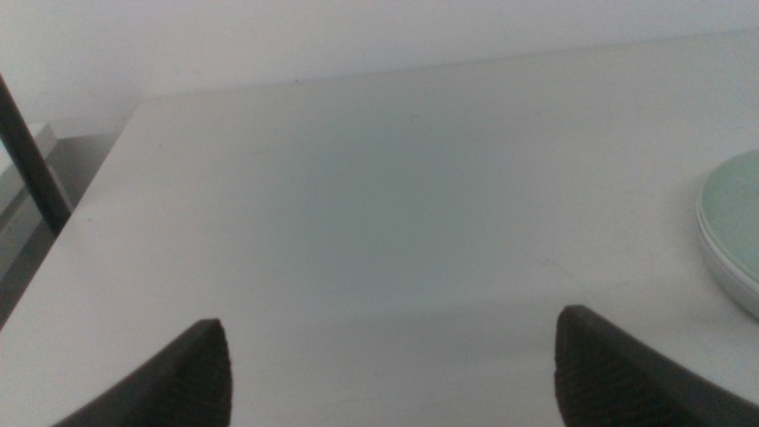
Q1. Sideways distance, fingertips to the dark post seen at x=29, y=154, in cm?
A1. 24.4 cm to the left

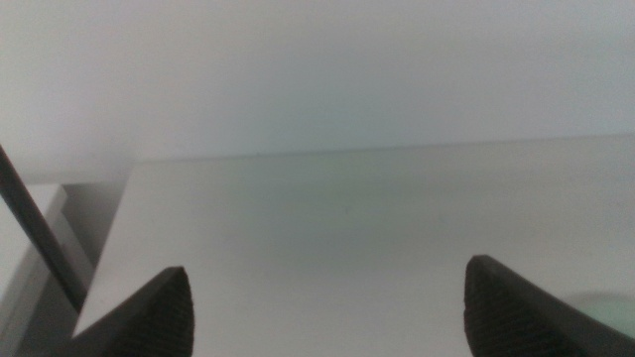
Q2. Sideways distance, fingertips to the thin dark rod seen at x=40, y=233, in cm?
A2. 25.4 cm to the left

